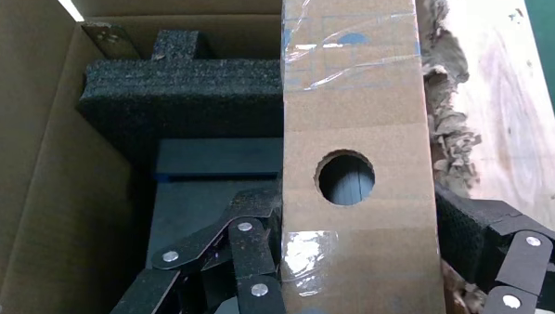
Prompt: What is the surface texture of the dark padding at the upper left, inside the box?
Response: It has a rough, speckled, foam-like texture.

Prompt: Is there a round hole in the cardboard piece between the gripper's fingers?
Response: Yes, there is.

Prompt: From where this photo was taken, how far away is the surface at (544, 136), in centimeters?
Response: 117.6 cm

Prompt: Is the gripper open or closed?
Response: Partly open, around the cardboard

